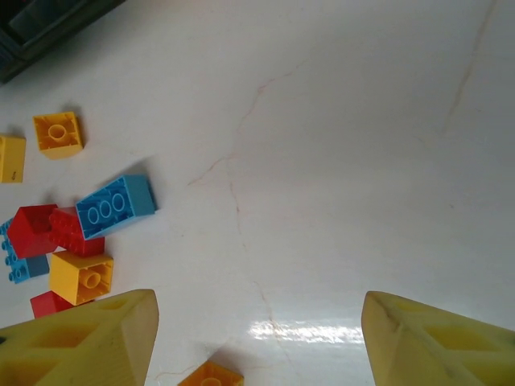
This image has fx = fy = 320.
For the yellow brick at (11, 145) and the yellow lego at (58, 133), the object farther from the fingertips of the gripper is the yellow brick.
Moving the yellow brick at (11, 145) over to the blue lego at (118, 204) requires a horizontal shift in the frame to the right.
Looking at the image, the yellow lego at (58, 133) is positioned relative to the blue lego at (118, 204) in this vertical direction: up.
